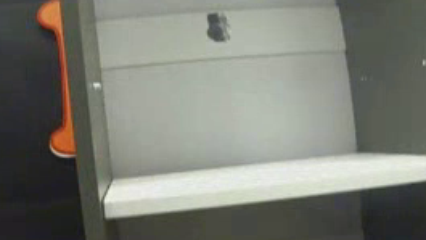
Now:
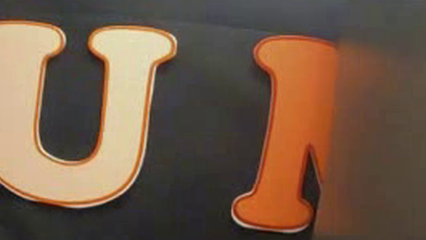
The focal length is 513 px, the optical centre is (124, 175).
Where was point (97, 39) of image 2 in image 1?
out of view
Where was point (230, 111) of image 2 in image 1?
[29, 68]
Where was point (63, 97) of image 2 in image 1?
out of view
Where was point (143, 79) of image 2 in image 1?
out of view
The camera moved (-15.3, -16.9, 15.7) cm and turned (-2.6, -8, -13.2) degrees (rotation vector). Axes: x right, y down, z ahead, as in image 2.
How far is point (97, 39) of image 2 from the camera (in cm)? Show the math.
In image 1: out of view, so can't triangulate
Depth by eye ~ 80.6 cm
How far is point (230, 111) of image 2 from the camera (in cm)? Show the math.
In image 1: (29, 68)
Lens distortion: too large to triangulate
Depth by eye ~ 77.8 cm
